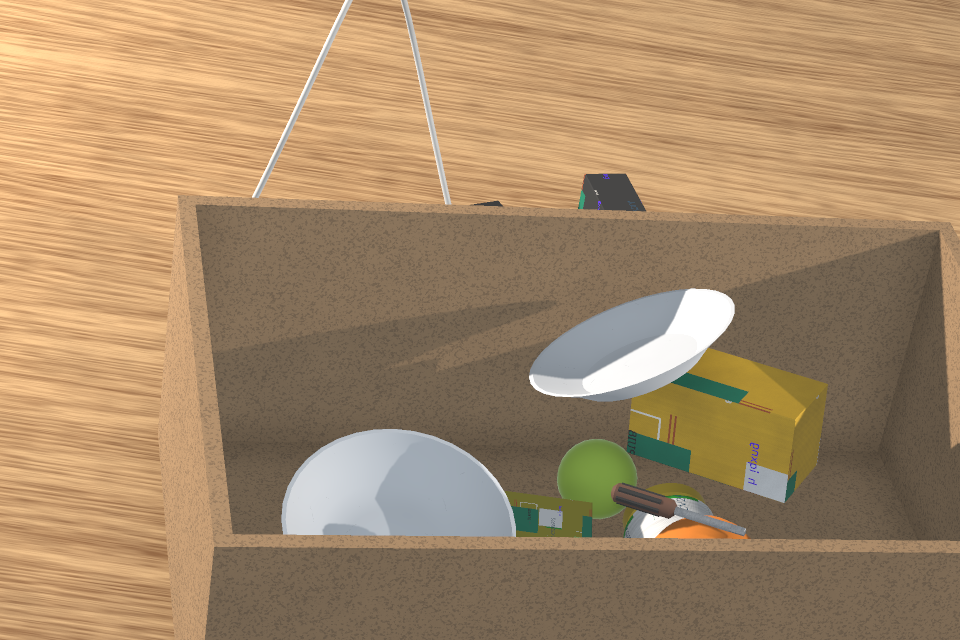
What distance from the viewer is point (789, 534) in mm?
2026

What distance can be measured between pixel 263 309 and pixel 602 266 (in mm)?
260

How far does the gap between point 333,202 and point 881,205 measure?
2.404 feet

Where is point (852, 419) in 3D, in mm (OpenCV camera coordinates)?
(302, 81, 2109)

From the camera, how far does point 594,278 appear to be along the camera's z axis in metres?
1.989

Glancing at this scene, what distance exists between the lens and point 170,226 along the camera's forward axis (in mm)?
2272

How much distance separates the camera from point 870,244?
2.010 meters

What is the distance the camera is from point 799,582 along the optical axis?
1673 mm

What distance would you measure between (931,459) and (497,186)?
0.560 m

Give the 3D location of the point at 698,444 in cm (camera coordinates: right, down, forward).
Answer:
(16.1, 9.2, 191.8)

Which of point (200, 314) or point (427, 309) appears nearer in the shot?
point (200, 314)

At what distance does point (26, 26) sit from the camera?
2.529 meters

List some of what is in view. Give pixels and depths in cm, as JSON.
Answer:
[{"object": "screwdriver", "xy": [664, 507], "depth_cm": 178.4}]

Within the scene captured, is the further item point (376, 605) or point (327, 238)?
point (327, 238)

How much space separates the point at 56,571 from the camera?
1878 millimetres

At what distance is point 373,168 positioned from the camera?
2.399 meters

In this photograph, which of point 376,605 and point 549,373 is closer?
point 376,605

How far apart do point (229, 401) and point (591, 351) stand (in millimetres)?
284
